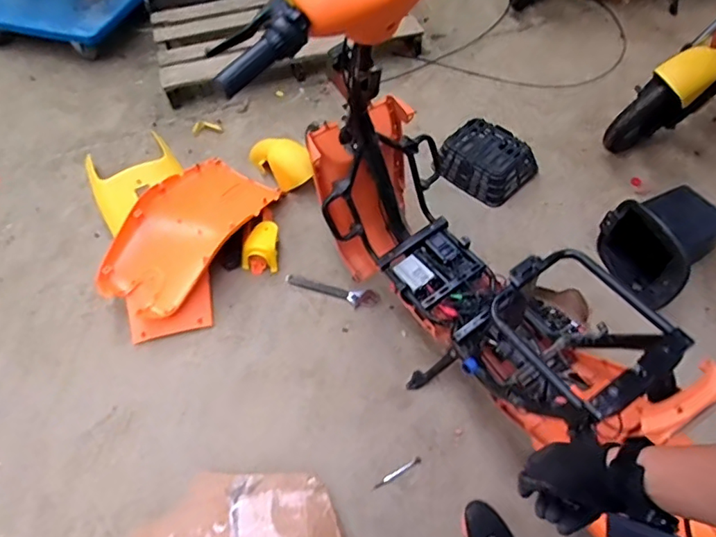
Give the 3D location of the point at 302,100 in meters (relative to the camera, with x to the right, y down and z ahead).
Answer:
(-0.230, -0.700, 2.218)

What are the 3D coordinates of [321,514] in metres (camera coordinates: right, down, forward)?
(-0.076, 0.510, 1.101)

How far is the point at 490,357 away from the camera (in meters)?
1.279

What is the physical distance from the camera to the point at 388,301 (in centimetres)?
161.8

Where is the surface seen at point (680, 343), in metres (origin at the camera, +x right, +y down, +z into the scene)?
(0.511, 0.118, 0.841)

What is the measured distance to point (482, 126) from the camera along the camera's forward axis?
6.270ft

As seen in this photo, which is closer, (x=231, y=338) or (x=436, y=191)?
(x=231, y=338)

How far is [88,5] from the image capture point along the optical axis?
93.37 inches

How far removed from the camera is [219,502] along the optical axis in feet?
3.770

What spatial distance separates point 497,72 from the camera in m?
2.361

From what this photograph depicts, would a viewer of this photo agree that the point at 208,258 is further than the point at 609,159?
No

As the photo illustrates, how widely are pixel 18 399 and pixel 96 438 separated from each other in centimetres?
26.4

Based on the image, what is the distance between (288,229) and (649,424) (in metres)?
1.216

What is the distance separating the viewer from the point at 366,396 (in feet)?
4.696

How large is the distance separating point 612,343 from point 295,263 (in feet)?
3.197

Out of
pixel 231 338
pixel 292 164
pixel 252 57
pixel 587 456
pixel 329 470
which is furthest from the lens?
pixel 292 164

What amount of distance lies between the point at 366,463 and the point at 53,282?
1153 mm

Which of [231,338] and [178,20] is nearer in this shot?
[231,338]

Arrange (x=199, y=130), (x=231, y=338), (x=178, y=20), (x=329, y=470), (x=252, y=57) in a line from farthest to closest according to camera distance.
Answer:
(x=178, y=20), (x=199, y=130), (x=231, y=338), (x=329, y=470), (x=252, y=57)

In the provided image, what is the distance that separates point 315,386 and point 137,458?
486 mm

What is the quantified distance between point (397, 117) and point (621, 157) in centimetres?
108.6

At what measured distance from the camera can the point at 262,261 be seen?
5.518ft

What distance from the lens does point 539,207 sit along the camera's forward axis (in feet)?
5.873
